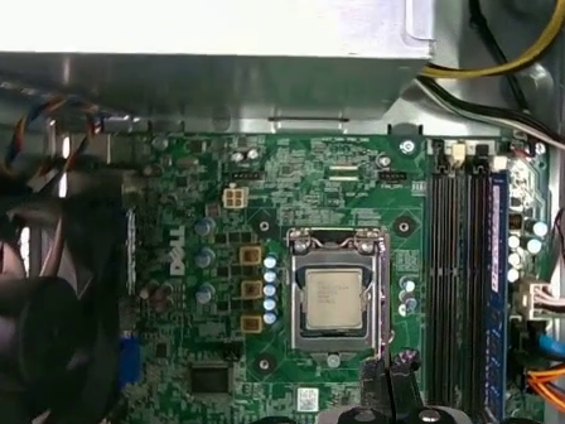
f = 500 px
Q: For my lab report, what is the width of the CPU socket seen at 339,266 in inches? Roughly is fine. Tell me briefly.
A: About 2 inches.
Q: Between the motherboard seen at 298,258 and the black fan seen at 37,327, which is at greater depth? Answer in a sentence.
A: It's the motherboard.
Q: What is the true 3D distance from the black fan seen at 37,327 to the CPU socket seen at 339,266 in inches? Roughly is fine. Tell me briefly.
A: Roughly 6 inches.
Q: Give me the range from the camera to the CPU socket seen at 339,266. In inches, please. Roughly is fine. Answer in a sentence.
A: It's 10 inches away.
